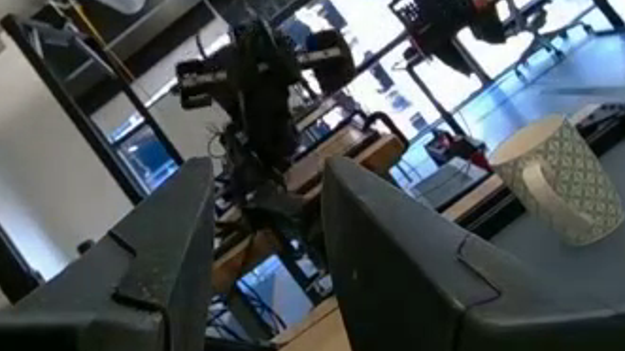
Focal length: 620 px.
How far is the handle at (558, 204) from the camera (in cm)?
56.3
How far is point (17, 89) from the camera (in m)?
4.05
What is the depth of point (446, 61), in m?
3.88
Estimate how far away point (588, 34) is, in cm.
390.5
